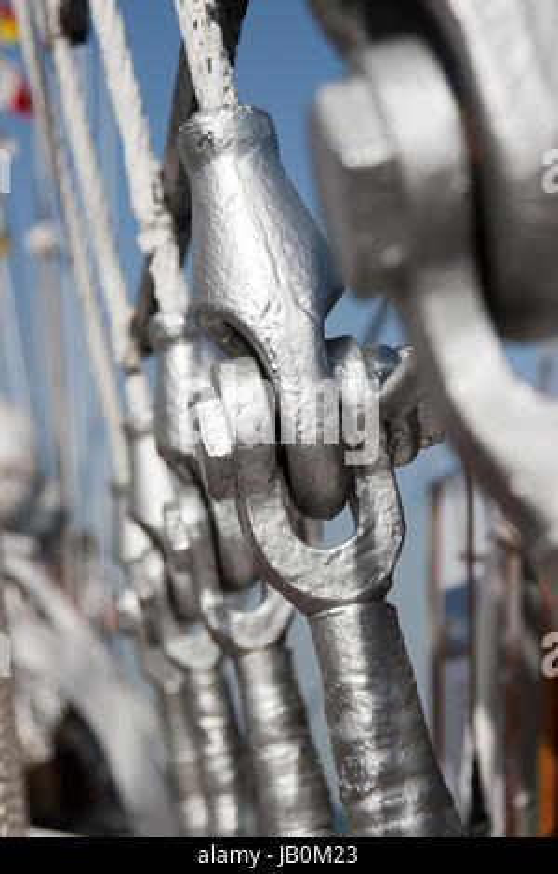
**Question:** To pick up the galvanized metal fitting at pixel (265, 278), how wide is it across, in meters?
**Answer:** 0.056 m

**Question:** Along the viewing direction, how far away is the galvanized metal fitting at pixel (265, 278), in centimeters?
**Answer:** 76.4 cm

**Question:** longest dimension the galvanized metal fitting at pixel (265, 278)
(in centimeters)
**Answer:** 17.0 cm

